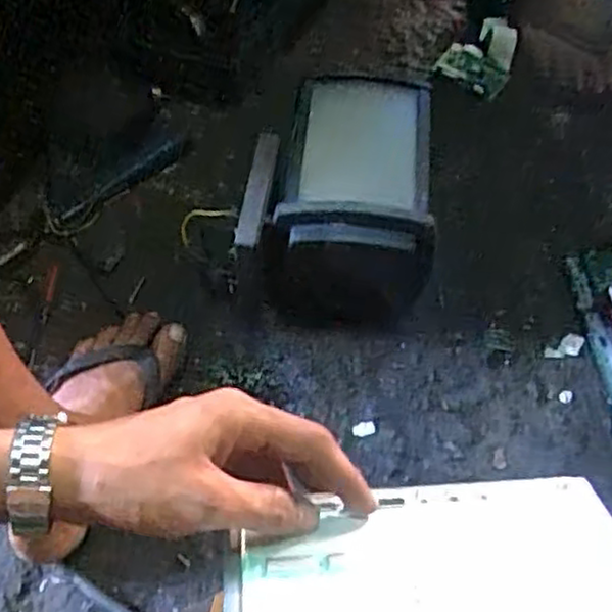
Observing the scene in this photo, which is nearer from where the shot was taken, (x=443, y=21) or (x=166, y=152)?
(x=166, y=152)

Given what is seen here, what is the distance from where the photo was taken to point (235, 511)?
332mm

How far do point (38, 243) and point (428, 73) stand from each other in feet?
1.696

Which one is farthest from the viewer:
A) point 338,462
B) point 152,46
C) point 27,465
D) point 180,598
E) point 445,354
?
point 152,46

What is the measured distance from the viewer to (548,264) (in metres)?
0.781

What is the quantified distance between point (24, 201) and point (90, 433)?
0.519 meters

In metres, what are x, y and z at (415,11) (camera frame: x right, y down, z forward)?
(0.141, -0.386, 1.007)

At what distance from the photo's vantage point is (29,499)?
1.034ft

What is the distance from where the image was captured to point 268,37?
0.946 m

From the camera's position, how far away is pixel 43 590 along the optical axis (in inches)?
23.33

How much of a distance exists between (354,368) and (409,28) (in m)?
0.505

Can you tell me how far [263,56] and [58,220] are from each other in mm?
357

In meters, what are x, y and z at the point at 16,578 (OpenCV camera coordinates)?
(-0.245, 0.231, 0.595)

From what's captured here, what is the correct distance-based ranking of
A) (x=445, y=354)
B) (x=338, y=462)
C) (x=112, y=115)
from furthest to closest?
(x=112, y=115)
(x=445, y=354)
(x=338, y=462)

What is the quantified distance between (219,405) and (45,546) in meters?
0.302

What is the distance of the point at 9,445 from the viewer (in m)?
0.317

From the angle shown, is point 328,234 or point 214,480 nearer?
point 214,480

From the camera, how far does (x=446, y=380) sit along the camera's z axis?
0.718m

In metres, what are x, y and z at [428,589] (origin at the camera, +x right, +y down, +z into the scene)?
(0.055, 0.129, 0.332)

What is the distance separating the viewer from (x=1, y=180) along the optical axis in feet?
2.542

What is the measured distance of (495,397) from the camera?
712 millimetres

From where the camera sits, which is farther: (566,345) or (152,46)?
(152,46)

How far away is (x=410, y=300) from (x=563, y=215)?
0.646ft
